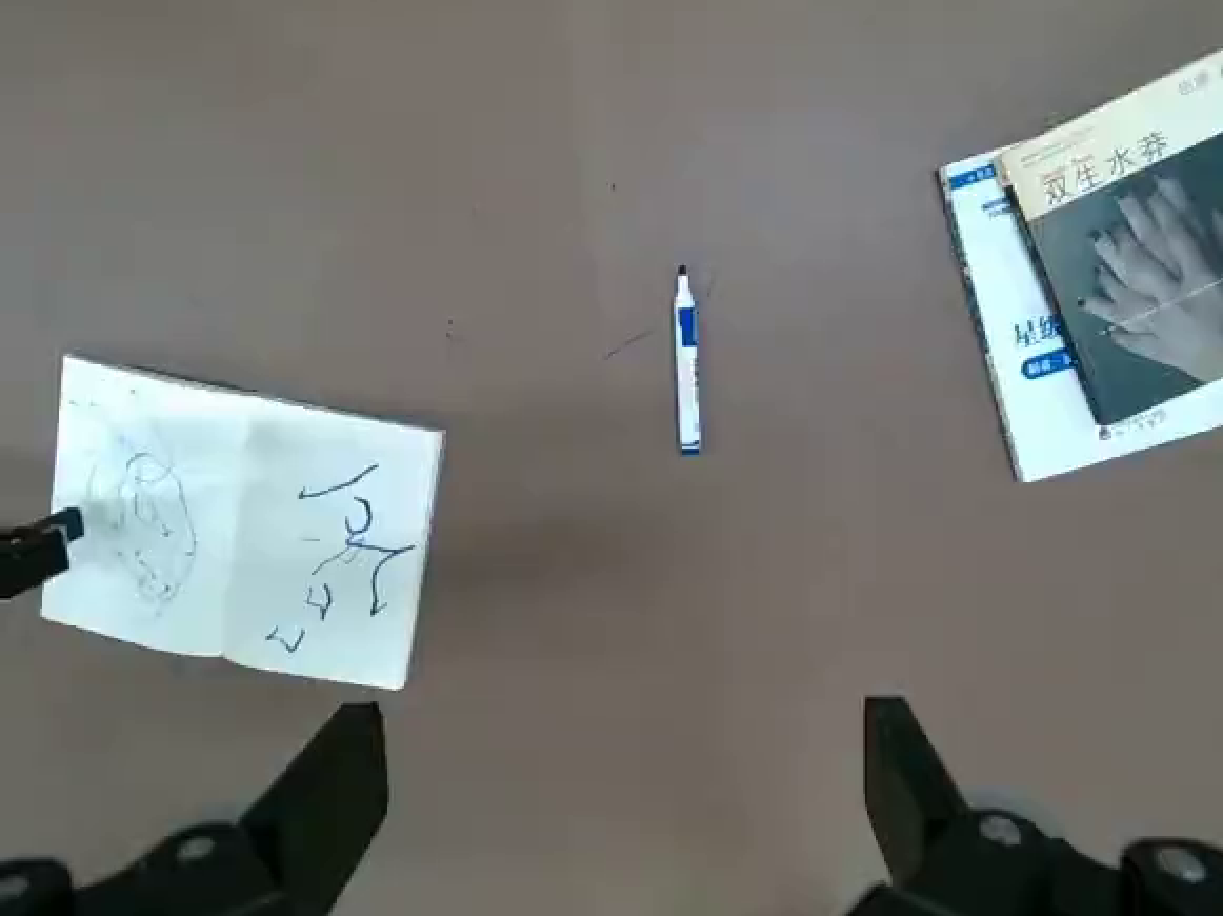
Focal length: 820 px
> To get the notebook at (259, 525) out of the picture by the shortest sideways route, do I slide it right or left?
left
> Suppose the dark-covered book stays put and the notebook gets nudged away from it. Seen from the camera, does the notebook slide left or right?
left
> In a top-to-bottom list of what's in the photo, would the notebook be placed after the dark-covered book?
yes
